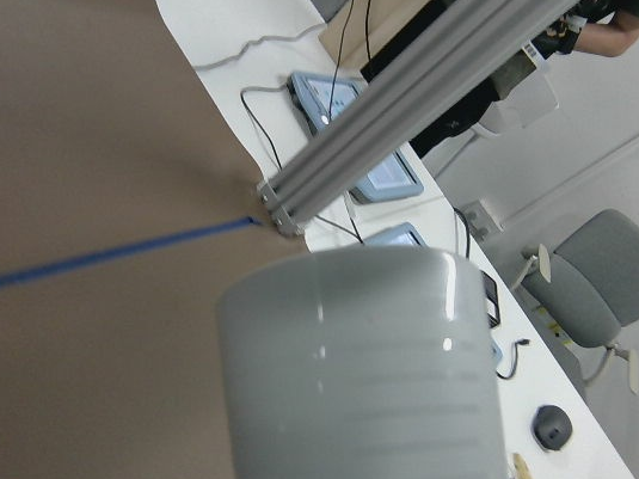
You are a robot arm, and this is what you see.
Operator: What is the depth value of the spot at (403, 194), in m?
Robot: Roughly 1.057 metres from the viewpoint.
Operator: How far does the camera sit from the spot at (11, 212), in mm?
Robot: It's about 426 millimetres away.
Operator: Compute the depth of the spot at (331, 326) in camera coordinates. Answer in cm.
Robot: Maybe 15.2 centimetres.
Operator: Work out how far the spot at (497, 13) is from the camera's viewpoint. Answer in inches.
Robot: That's 17.8 inches.
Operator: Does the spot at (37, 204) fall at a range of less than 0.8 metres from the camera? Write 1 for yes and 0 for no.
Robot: 1
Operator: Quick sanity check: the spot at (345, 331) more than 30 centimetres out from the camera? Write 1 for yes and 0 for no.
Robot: 0
